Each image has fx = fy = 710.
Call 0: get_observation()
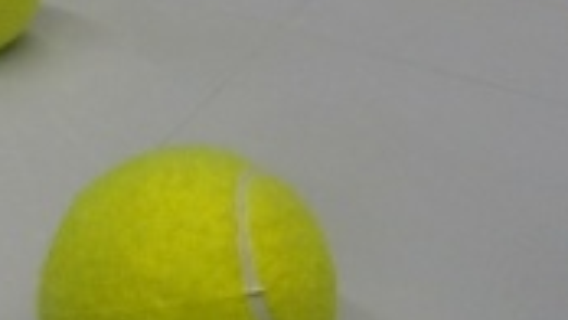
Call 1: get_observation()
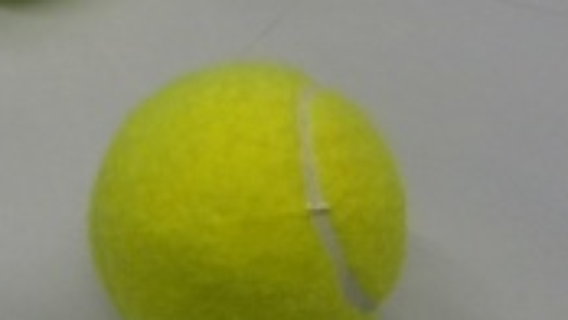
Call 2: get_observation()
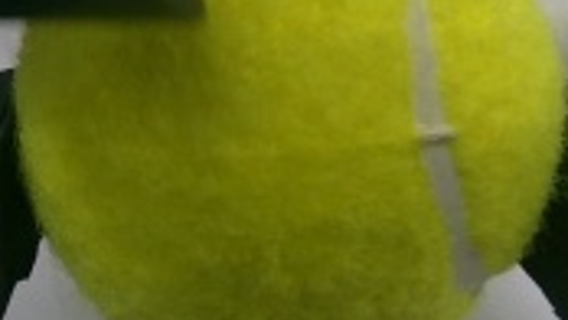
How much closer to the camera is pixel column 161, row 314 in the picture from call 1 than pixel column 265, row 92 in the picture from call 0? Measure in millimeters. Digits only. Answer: 162
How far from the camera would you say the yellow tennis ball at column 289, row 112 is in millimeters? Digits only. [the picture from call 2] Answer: 52
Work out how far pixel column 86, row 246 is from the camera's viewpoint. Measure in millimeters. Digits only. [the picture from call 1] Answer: 187
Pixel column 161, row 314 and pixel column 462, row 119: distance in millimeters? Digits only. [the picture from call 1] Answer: 141
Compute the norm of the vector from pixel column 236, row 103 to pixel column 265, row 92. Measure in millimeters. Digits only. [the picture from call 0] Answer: 15
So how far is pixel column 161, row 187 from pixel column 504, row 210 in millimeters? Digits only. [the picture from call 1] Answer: 117
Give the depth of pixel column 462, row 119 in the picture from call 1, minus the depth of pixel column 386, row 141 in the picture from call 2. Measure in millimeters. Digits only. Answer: 185
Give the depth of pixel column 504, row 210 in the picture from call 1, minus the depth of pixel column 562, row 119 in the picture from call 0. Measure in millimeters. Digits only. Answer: -88
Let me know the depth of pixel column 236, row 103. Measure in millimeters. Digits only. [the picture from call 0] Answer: 282
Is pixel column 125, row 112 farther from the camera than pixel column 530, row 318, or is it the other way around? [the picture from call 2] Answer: pixel column 530, row 318
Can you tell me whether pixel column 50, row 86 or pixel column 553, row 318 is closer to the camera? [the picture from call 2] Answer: pixel column 50, row 86
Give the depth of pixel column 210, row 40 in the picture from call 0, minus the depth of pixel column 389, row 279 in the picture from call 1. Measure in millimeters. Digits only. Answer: 179
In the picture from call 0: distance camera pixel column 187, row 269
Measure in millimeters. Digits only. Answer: 132
